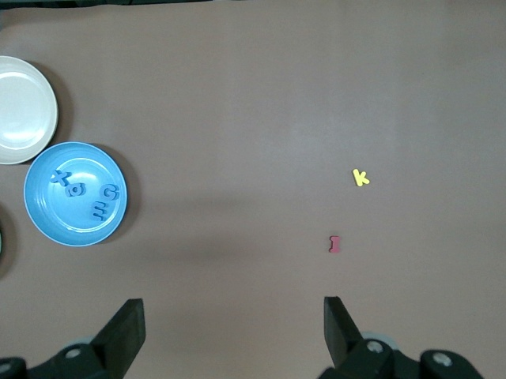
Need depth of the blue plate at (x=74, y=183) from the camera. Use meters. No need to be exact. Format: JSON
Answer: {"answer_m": 0.59}
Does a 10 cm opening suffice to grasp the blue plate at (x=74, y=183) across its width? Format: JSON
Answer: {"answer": false}
